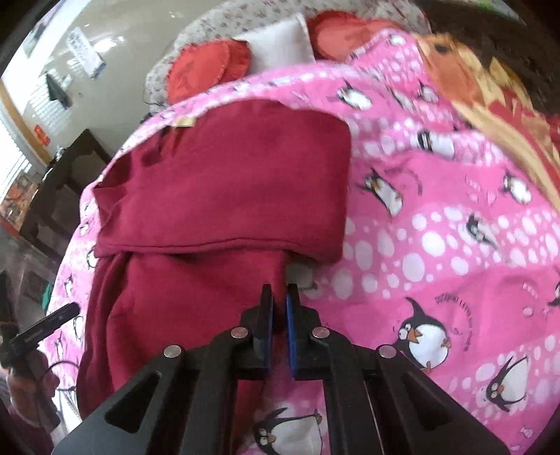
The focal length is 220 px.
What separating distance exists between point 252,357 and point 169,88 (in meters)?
0.951

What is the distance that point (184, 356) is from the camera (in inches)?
2.56

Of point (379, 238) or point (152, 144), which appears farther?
point (152, 144)

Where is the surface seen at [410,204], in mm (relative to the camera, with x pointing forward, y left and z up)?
(162, -112, 26)

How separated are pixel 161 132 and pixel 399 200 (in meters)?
0.350

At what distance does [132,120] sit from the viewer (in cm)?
110.6

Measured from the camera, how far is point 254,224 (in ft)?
0.496

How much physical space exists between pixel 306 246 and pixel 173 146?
24.8 cm

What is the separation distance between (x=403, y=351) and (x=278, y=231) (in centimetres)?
11.6

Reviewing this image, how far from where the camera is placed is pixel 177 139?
259mm

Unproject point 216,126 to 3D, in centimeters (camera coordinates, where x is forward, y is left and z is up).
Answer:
(22.5, 7.6, 13.0)

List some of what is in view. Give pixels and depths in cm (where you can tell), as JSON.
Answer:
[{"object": "orange patterned blanket", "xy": [490, 91]}, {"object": "garment", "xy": [224, 196], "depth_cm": 17.6}]

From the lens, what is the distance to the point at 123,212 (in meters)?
0.249

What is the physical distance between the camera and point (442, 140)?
0.552 ft

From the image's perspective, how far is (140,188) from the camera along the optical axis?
251mm

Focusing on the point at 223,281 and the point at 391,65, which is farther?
the point at 391,65

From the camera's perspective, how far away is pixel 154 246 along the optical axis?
0.193 meters

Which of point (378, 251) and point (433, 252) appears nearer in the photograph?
point (433, 252)
